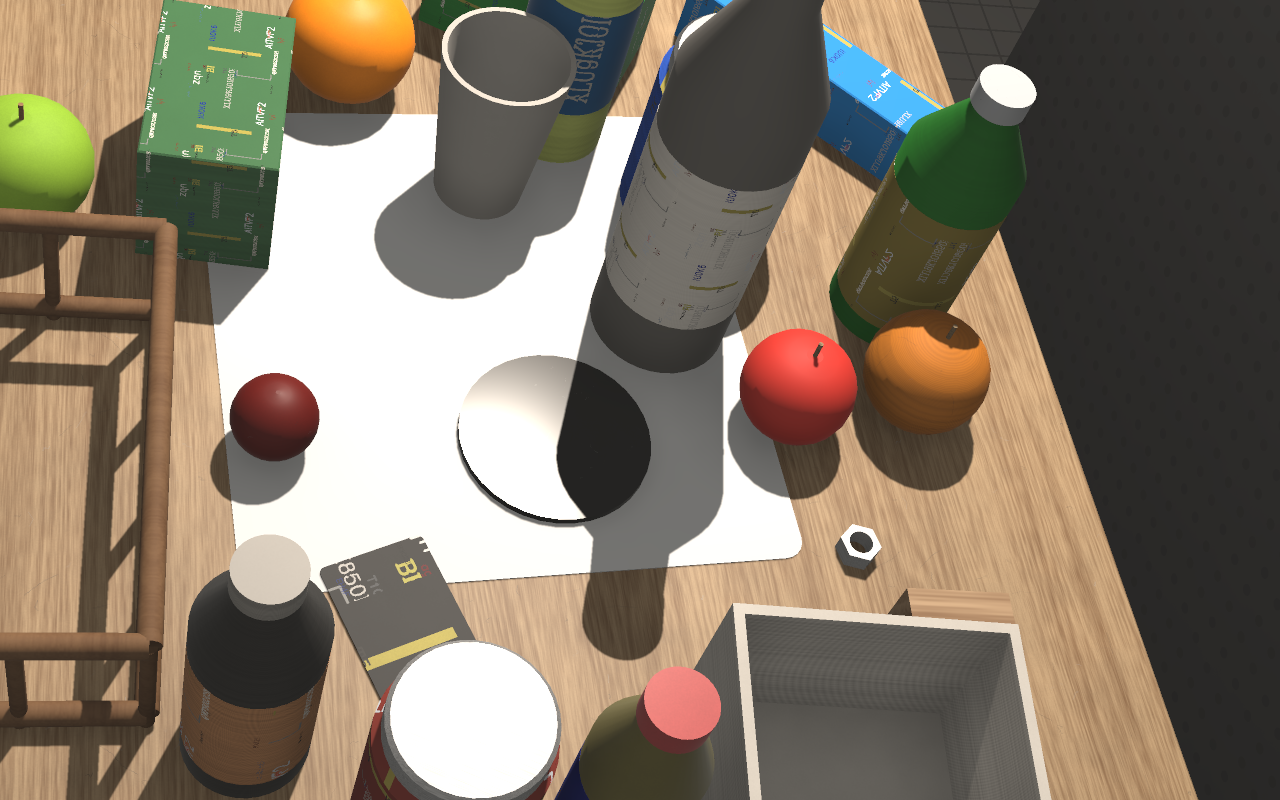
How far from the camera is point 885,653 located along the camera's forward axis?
0.817 meters

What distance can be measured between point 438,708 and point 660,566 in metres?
0.227

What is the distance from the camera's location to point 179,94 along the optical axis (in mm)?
883

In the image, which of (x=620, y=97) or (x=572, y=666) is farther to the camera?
(x=620, y=97)

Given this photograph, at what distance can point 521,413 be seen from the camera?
91.5cm

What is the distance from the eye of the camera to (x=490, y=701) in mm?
687

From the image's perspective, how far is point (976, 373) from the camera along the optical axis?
3.073ft

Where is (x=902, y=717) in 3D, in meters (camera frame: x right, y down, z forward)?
(0.129, 0.156, 0.868)

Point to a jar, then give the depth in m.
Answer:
[462, 729], 0.678 m

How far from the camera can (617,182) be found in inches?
40.53

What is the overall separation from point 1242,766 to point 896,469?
17.07 inches

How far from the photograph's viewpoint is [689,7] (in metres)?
1.092

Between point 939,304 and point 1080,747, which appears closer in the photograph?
point 1080,747

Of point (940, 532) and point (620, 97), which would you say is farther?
point (620, 97)

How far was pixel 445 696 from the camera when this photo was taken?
684mm

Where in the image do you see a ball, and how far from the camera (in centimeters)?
(274, 417), 83.7 centimeters

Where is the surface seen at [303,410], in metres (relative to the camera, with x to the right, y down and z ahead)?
(-0.160, 0.005, 0.844)

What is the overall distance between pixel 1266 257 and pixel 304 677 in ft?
2.534

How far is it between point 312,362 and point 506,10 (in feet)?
0.701
